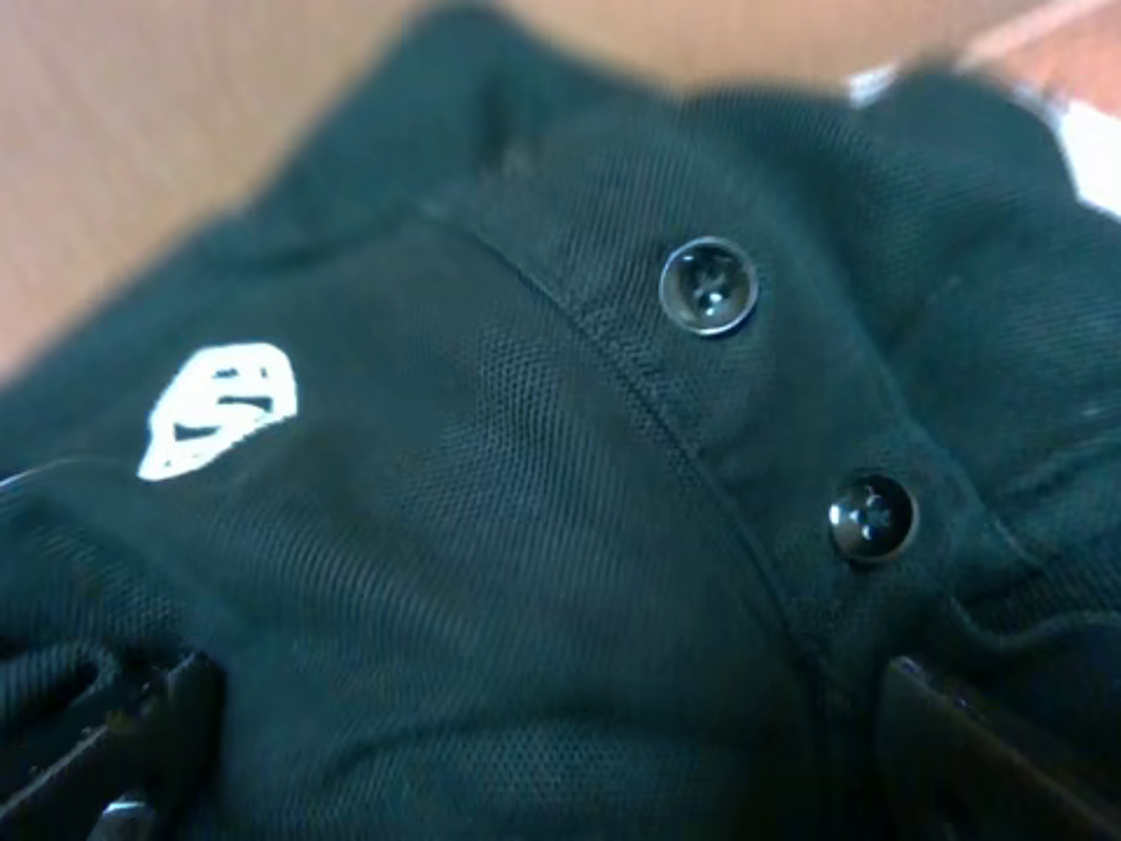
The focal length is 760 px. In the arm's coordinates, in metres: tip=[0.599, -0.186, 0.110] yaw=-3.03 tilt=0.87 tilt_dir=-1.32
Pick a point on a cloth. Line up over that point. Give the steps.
Cloth: at (381, 468)
Spot straight below the gripper: (542, 695)
Error right in the image ≈ -0.018 m
Error up in the image ≈ 0.025 m
Image right, in the arm's axes = (cos(yaw), sin(yaw)) = (cos(-3.03), sin(-3.03)) = (-0.994, -0.111)
Image up, in the arm's axes = (-sin(yaw), cos(yaw)) = (0.111, -0.994)
Move = error right × image right + error up × image up = -0.018 × (-0.994, -0.111) + 0.025 × (0.111, -0.994) = (0.021, -0.023) m
New position = tip + move = (0.599, -0.186) + (0.021, -0.023) = (0.620, -0.209) m
Distance to move = √(0.021² + (-0.023)²) = 0.031 m
Lined up already (within 0.02 m)? 0.031 ≥ 0.02, so no
